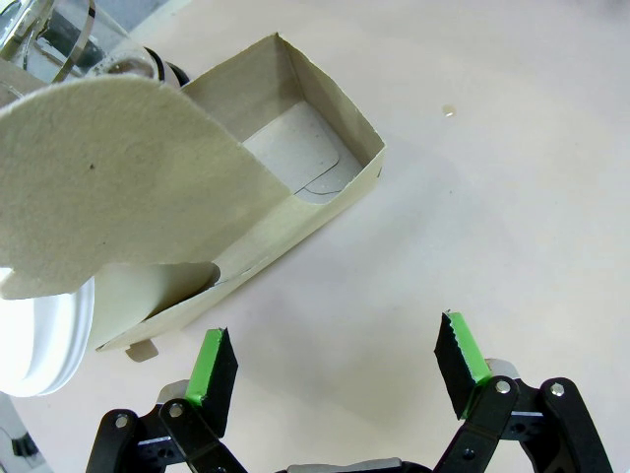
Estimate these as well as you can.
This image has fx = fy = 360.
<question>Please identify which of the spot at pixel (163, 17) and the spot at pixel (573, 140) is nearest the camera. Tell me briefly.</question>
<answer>Closer: the spot at pixel (573, 140)</answer>
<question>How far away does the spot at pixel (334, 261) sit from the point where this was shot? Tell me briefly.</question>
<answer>About 241 mm from the camera.</answer>
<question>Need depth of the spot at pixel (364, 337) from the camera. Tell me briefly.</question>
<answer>Approximately 235 mm.</answer>
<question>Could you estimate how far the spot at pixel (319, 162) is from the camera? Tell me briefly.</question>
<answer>Approximately 245 mm.</answer>
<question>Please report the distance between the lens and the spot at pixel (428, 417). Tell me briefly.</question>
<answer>I'd say 225 mm.</answer>
